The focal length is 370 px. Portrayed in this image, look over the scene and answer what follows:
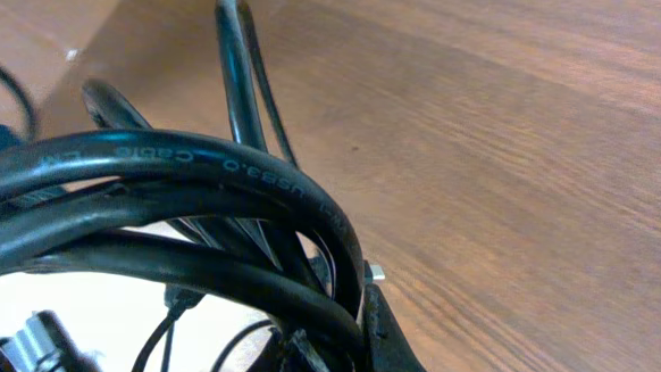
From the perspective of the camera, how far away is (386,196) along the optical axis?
0.405m

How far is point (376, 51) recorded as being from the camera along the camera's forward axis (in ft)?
1.535

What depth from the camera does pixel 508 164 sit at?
365 millimetres

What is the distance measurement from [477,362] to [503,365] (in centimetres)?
2.1

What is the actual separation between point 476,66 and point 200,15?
47.5 cm

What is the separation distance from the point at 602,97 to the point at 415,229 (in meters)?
0.224

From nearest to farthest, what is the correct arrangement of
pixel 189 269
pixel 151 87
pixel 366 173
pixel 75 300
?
pixel 189 269
pixel 366 173
pixel 75 300
pixel 151 87

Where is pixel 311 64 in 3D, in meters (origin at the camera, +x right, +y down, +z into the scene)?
(-0.025, -0.167, 0.503)

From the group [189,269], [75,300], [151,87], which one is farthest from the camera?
[151,87]

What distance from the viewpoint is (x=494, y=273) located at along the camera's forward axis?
1.120 feet

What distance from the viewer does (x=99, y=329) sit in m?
0.509

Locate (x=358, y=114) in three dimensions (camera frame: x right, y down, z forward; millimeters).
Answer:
(34, -88, 450)

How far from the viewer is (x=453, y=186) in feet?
1.245

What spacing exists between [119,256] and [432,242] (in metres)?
0.339

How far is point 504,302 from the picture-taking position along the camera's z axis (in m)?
0.331

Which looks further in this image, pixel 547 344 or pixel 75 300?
pixel 75 300

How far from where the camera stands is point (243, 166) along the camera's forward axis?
0.229ft

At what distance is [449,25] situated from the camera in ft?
1.439

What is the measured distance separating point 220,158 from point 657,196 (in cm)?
38.8

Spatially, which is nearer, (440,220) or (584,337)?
(584,337)

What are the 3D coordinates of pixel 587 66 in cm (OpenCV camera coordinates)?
(26.2, -12.2, 36.3)

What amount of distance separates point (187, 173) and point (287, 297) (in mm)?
31
